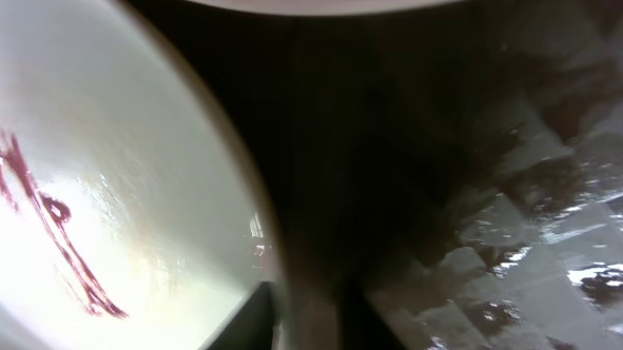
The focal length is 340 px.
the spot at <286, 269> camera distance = 9.9 centimetres.
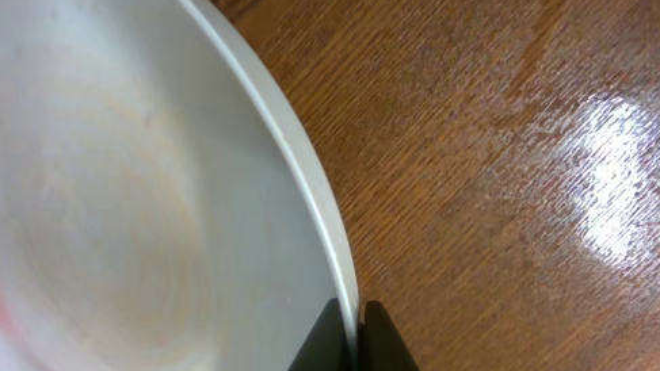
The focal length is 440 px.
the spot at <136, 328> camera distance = 13.2 centimetres.
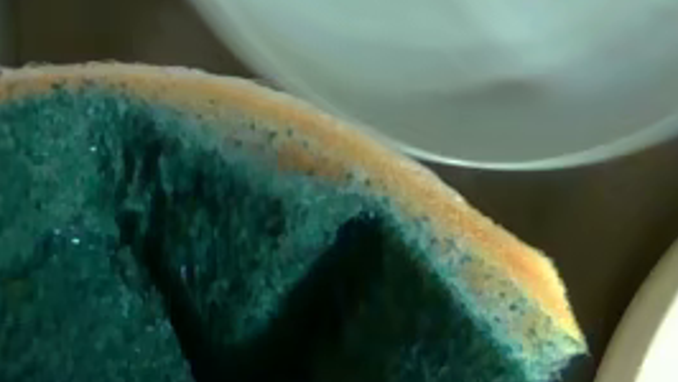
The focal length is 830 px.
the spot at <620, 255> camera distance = 22.8 centimetres.
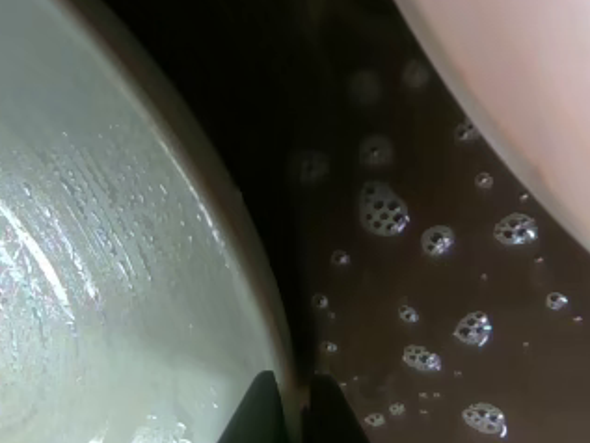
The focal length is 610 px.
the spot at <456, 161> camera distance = 7.9 centimetres.
